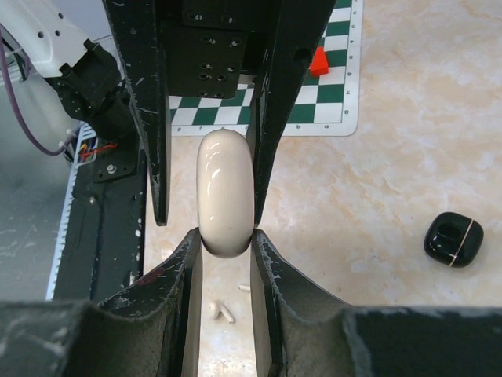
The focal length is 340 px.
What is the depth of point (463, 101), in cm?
42.1
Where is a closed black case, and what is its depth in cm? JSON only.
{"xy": [453, 239], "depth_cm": 31.9}
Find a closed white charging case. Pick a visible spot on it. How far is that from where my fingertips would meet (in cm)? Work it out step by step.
Where the fingertips would meet: at (228, 237), depth ≈ 14.9 cm
Closed white charging case: at (225, 192), depth ≈ 12.7 cm
Forward = object depth − fingertip depth = 12.7 − 14.9 = -2.2 cm
Right of the fingertips ≈ -0.1 cm
Down from the fingertips ≈ -2.0 cm
Total distance = √(forward² + right² + down²) = √((-2.2)² + (-0.1)² + (-2.0)²) = 3.0 cm
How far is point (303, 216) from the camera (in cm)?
39.8
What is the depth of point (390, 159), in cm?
40.7
